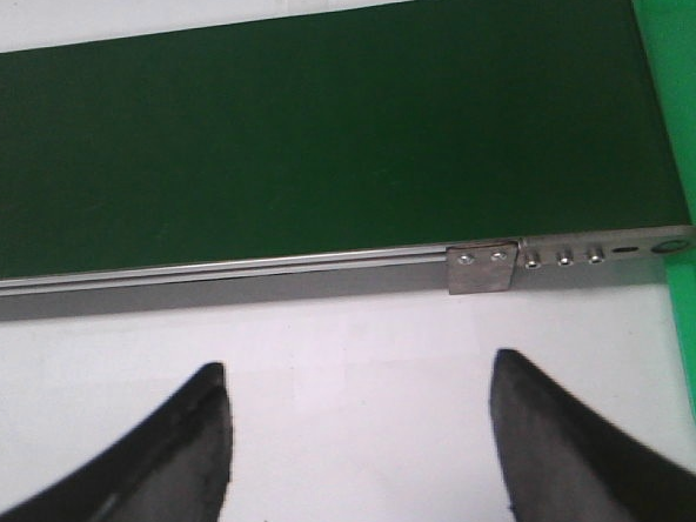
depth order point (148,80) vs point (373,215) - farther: Point (148,80)
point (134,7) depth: 45.5cm
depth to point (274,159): 30.9cm
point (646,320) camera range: 32.2cm
